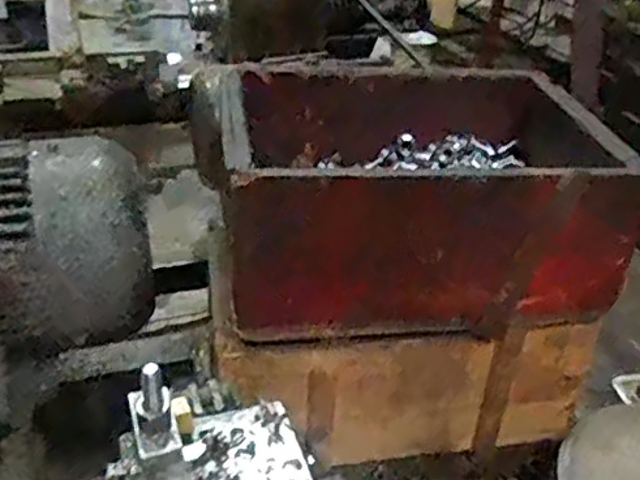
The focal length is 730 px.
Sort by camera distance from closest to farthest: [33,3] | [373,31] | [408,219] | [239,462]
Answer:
[239,462]
[408,219]
[373,31]
[33,3]

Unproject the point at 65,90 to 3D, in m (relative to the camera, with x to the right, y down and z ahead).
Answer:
(-0.422, -0.248, 1.207)

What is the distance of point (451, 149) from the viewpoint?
76.3 centimetres

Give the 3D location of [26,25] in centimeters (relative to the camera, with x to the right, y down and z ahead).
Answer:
(-106.8, -78.1, 264.4)

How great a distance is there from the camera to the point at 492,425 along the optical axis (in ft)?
2.29

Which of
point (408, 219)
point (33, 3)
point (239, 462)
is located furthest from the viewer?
point (33, 3)

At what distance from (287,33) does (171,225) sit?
1.268ft

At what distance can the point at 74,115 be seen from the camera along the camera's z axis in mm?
1229

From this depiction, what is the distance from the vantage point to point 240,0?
4.038 ft

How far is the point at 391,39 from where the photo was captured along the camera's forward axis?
125.8 cm

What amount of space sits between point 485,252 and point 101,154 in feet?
1.14

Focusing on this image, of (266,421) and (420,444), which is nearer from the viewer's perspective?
(266,421)

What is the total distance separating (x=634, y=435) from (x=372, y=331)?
0.725 feet

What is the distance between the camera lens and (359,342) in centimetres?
62.9

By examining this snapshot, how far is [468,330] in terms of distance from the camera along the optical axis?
63.8 cm

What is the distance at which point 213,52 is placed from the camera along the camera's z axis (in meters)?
1.30

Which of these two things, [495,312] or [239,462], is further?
[495,312]

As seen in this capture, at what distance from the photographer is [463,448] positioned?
707mm

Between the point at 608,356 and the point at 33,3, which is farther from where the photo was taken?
the point at 33,3

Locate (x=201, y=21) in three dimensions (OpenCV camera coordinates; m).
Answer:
(-0.208, -0.383, 1.270)

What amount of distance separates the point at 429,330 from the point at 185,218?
70.0 cm

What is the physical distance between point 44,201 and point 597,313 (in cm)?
51.1

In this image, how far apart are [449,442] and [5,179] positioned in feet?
1.54
